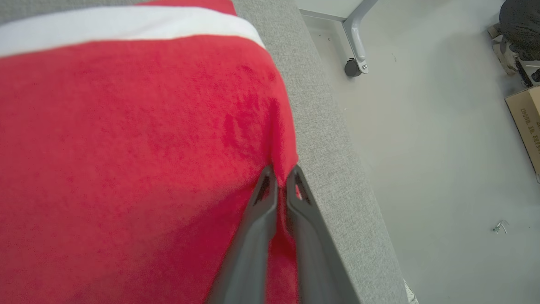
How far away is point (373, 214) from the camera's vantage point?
208 mm

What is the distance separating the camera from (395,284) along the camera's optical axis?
0.200 meters

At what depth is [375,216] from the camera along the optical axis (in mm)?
208

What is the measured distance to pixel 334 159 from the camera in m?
0.198

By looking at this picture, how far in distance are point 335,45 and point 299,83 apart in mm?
611

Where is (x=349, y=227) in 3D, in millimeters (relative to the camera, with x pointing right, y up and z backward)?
(66, -62, -189)

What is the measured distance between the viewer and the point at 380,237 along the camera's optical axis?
0.205 m

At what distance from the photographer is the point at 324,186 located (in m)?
0.183

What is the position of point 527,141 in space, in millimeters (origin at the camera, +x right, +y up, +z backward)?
(1410, 60, -1170)

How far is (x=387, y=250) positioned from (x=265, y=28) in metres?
0.222

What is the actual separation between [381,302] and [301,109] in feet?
0.575

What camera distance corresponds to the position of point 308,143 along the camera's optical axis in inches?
7.24

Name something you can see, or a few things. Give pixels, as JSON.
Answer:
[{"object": "floor", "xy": [439, 172]}]

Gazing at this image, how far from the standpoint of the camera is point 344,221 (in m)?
0.187
